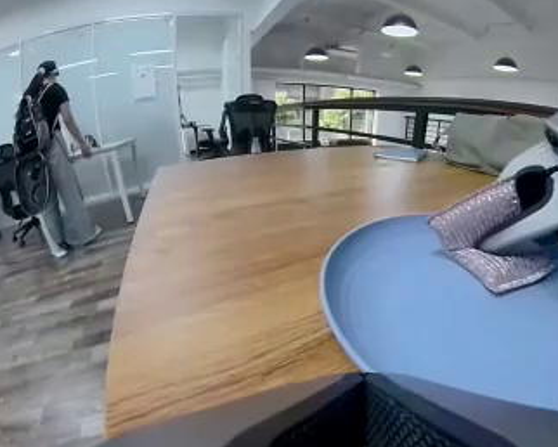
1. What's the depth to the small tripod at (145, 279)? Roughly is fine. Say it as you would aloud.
Small tripod not found.
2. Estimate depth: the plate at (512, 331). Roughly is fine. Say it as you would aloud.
One hundred nineteen millimetres.
